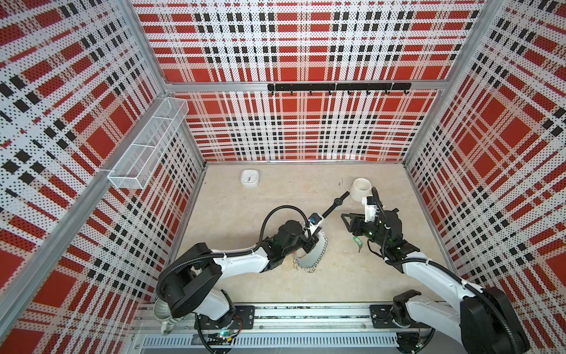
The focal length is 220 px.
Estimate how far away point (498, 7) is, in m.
0.708
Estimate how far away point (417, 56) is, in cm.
85.4
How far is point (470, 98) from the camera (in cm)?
82.4
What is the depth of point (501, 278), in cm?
70.2
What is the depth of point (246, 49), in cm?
82.8
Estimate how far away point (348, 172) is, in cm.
120.4
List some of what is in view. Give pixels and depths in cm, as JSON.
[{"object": "white wire mesh basket", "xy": [131, 171], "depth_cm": 69.0}, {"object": "black hook rail", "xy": [330, 87], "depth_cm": 92.0}]
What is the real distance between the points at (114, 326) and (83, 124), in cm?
61.1
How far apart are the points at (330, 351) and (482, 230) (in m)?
0.673
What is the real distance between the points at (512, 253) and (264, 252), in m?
0.763
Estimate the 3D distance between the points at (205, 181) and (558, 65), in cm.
134.2
